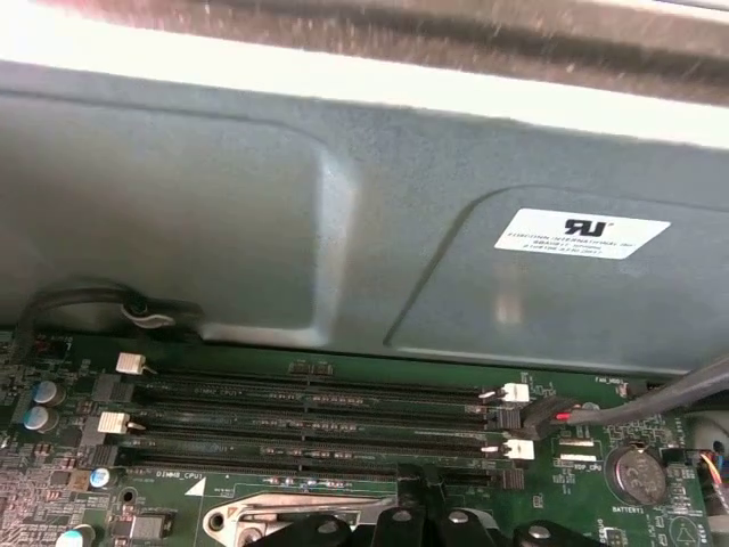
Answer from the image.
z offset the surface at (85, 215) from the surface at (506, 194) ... 0.022 m
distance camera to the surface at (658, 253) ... 0.098 m
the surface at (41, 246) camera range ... 0.117 m
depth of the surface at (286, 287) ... 0.136 m
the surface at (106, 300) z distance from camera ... 0.144 m
